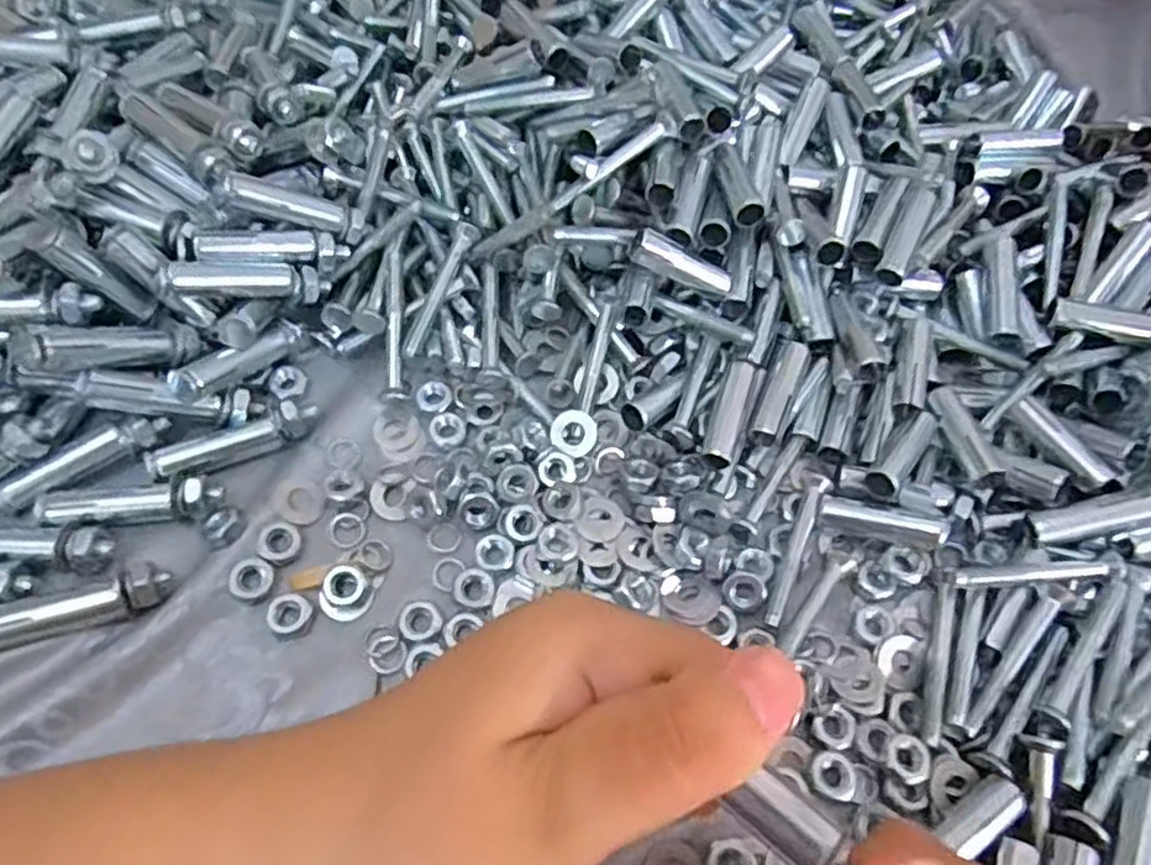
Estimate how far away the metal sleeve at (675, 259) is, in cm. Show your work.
Opposite edges: (635, 240), (730, 292)
Actual size ~ 4.0 cm
Size in the image = sqrt((730 - 635)**2 + (292 - 240)**2) = 108 px
Focal length ~ 800 px
Distance = focal length * actual size / size in the image = 800 * 4.0 / 108 = 29.6 cm
